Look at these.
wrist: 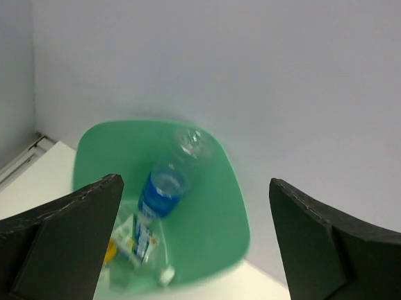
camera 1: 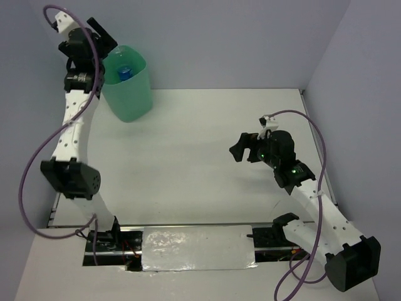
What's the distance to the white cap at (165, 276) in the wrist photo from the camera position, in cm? 48.1
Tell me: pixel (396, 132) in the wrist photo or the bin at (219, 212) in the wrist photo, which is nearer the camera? pixel (396, 132) in the wrist photo
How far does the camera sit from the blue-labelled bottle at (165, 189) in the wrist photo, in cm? 47.2
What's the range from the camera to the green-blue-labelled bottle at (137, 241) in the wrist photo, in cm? 46.2
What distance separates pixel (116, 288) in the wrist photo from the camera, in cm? 45.9
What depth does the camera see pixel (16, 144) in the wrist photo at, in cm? 54.1
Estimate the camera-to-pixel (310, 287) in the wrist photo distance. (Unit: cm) 9.0
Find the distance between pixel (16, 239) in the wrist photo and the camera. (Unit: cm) 7.0
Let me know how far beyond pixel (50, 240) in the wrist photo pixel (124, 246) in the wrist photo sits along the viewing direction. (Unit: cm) 36.5
